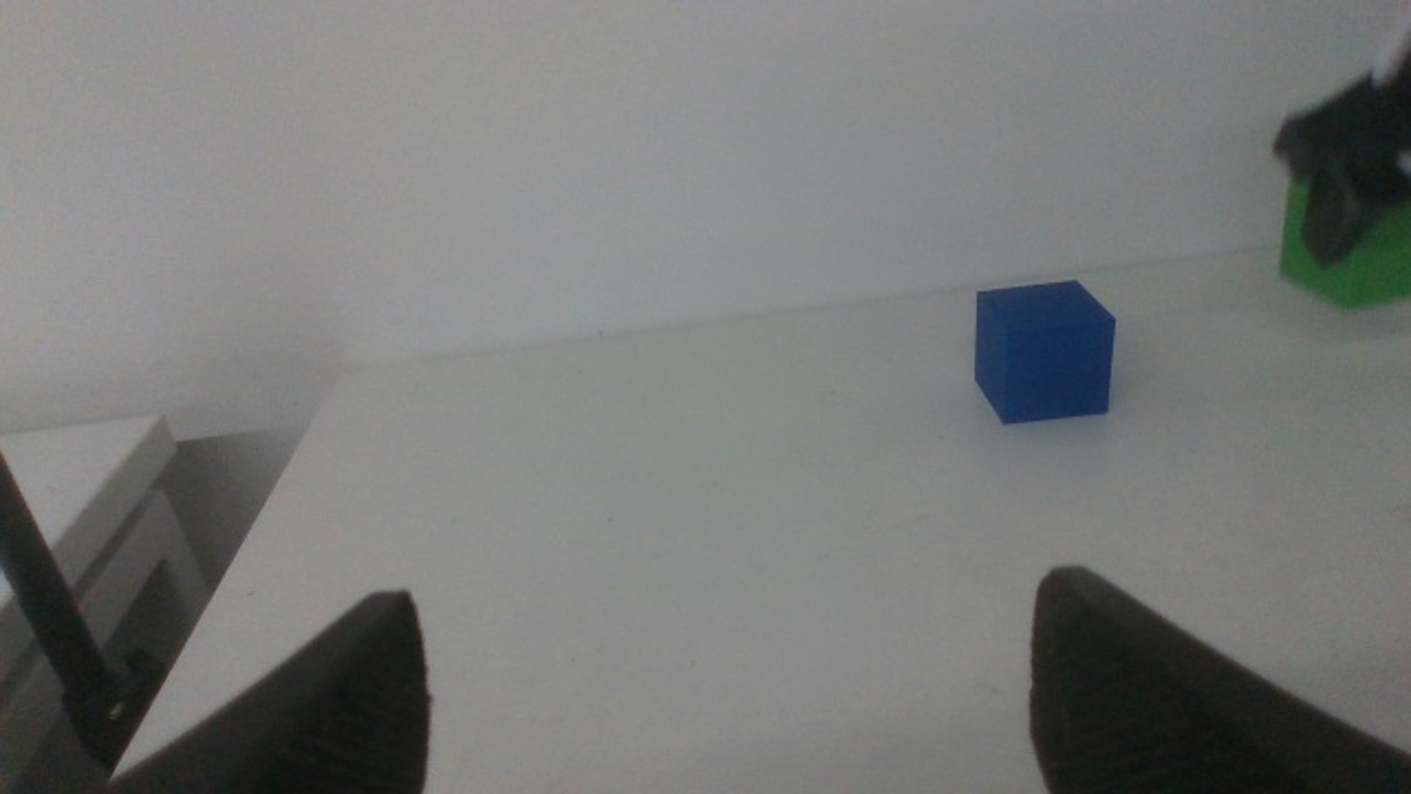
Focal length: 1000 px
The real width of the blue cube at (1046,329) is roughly 6.9 cm.
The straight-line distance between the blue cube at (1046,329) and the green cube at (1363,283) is 15.8 cm.
